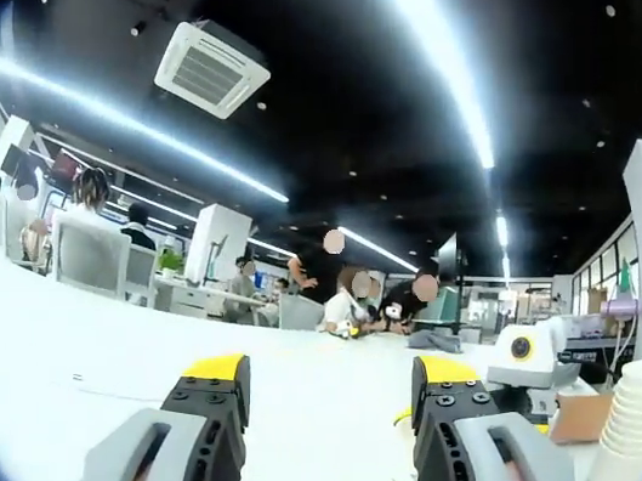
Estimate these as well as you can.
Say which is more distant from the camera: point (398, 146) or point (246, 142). Point (246, 142)
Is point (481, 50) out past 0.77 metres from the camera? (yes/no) Yes
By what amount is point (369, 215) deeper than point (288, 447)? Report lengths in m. 4.28 metres
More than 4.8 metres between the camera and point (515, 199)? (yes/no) No
